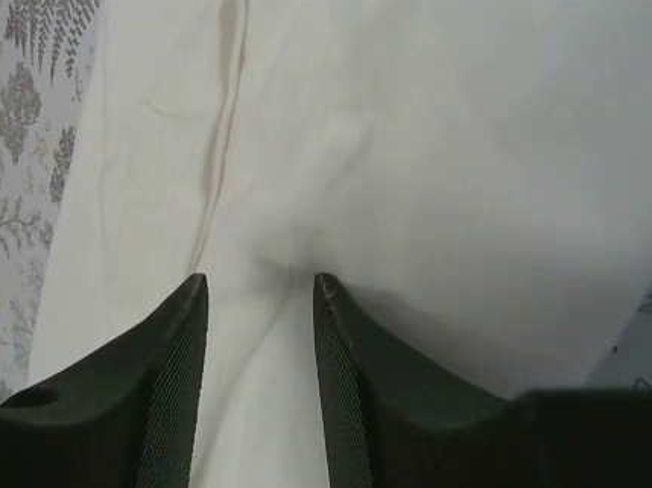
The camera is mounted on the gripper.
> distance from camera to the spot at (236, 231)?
0.176 m
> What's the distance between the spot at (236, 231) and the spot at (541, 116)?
0.093 m
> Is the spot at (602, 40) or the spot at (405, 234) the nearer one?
the spot at (602, 40)
